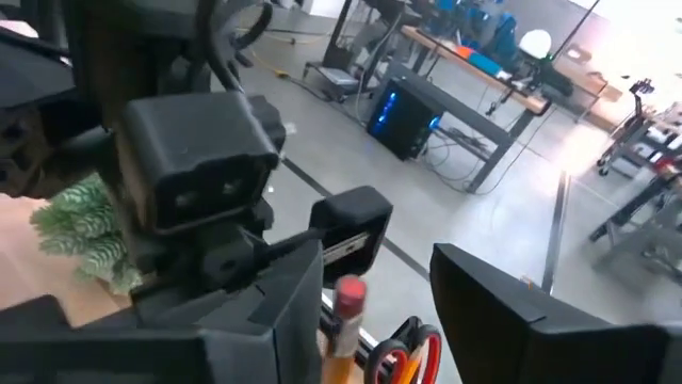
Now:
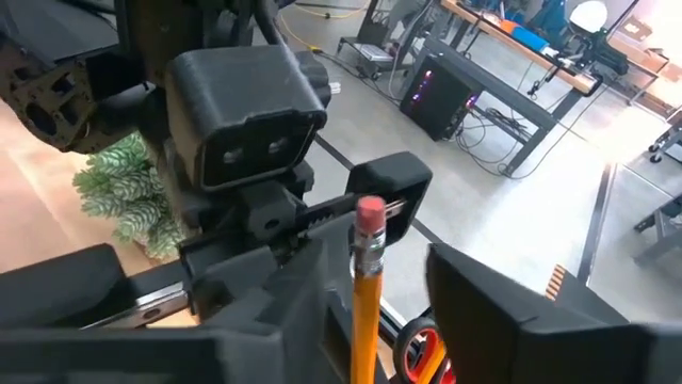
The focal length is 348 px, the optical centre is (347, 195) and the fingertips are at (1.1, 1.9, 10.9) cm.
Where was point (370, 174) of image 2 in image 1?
[331, 210]
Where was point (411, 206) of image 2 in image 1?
[374, 240]
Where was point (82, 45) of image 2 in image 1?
[36, 91]
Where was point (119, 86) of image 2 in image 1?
[76, 130]
